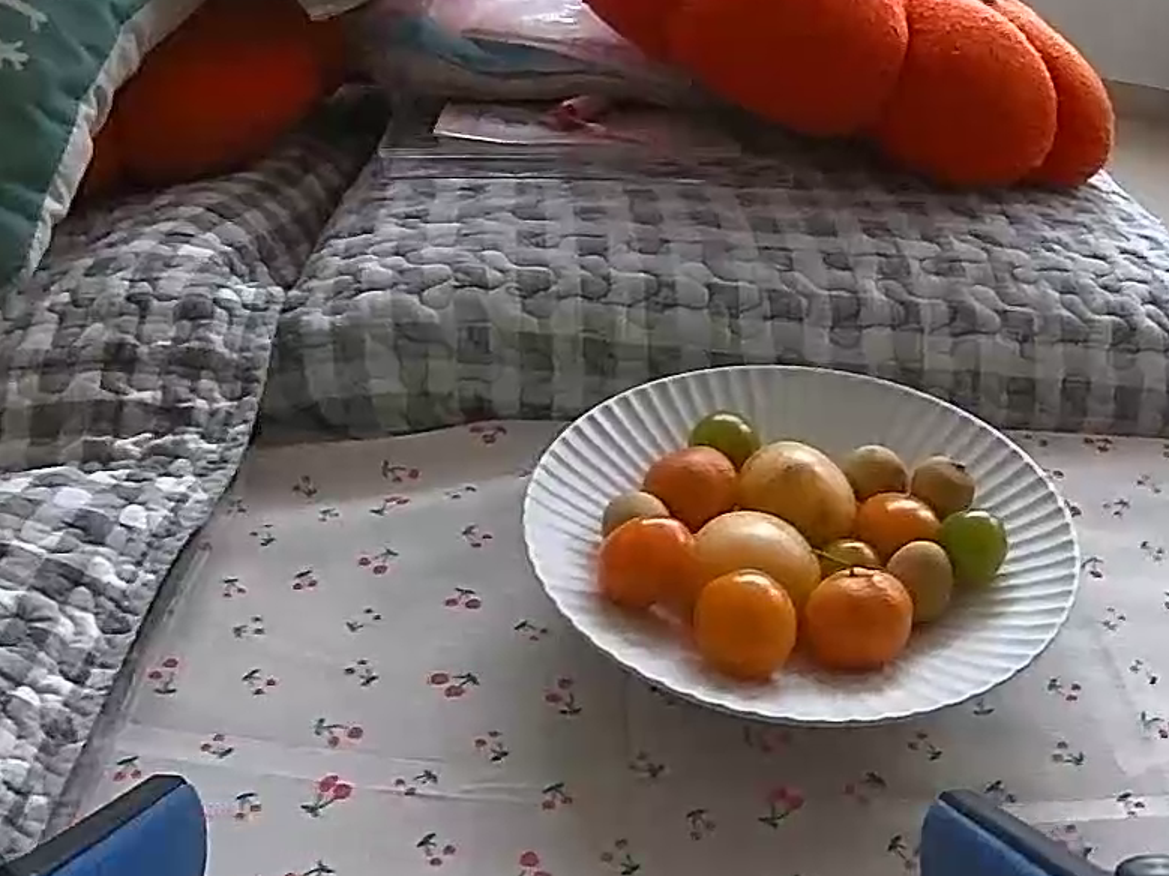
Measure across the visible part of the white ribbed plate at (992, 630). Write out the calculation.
True size ≈ 20.7 cm
Opposite edges: (524, 511), (1077, 580)
Size in the image = sqrt((1077 - 524)^2 + (580 - 511)^2) = 557 px
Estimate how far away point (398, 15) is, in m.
0.68
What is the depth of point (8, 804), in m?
0.32
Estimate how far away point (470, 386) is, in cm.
52.1
